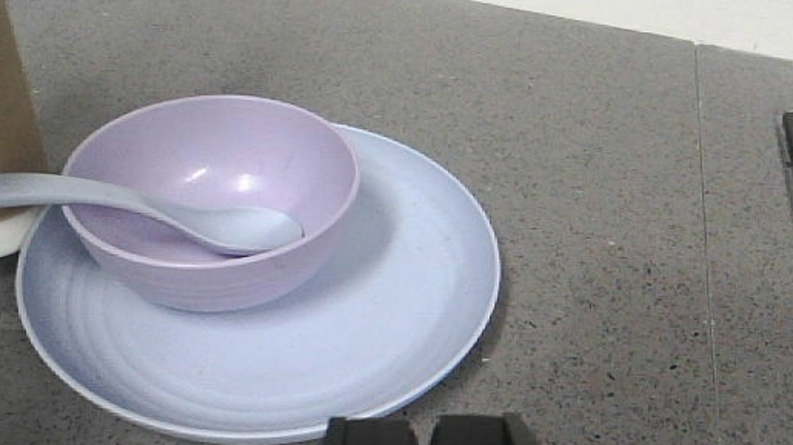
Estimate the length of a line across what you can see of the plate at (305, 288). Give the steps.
Actual size ≈ 20.5 cm
Edges: (46, 363), (493, 234)
Size in the image = sqrt((493 - 46)^2 + (363 - 234)^2) = 465 px
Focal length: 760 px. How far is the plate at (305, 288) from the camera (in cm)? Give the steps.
Depth = focal length * actual size / size in the image = 760 * 20.5 / 465 = 33.5 cm
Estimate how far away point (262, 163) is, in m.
0.404
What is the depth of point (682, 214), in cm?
45.5
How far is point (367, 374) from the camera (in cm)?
33.3
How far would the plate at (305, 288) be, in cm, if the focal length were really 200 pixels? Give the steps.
Depth = focal length * actual size / size in the image = 200 * 20.5 / 465 = 8.8 cm
